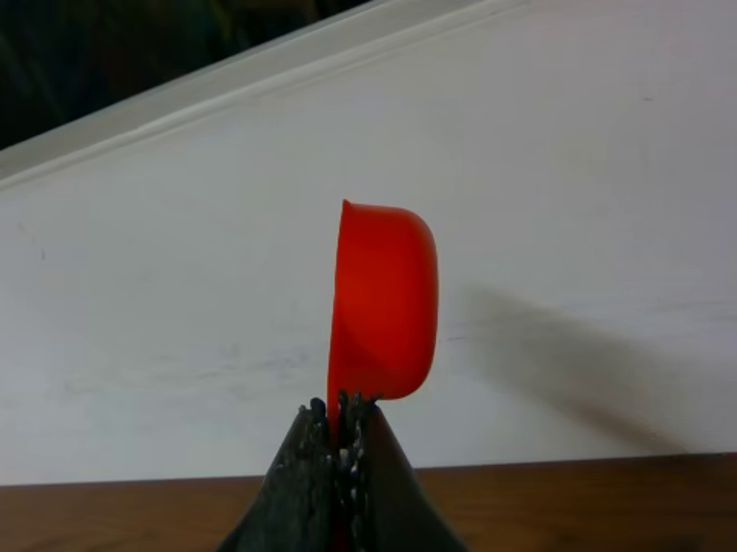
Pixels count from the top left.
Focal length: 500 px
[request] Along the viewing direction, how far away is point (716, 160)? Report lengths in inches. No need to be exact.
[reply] Depth: 12 inches.
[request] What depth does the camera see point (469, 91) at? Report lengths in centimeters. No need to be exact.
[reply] I'd estimate 30 centimeters.
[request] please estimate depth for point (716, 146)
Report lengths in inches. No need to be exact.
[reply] The camera is 11 inches from point (716, 146).
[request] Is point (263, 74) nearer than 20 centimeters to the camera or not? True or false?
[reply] false
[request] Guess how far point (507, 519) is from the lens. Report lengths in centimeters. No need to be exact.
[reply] Depth: 40 centimeters.
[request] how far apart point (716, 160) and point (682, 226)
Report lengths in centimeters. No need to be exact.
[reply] About 4 centimeters.
